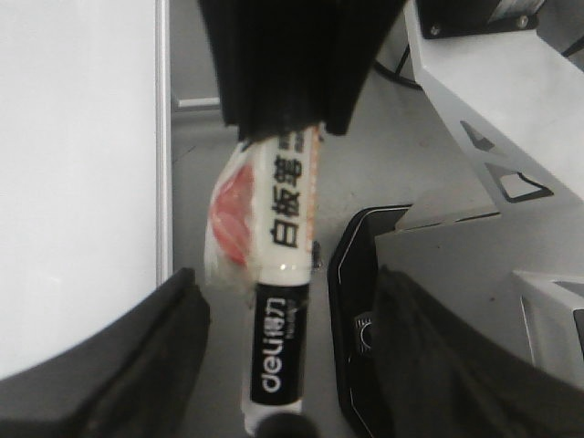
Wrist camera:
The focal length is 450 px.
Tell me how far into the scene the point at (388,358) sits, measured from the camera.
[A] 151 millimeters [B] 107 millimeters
[B] 107 millimeters
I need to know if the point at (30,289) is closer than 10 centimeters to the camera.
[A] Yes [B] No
[B] No
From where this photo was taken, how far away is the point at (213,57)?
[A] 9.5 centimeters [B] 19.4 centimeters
[A] 9.5 centimeters
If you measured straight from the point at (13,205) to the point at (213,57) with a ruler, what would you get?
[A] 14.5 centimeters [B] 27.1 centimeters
[B] 27.1 centimeters
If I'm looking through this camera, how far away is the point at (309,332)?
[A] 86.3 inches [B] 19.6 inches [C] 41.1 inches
[C] 41.1 inches
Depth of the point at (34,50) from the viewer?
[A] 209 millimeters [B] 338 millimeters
[B] 338 millimeters
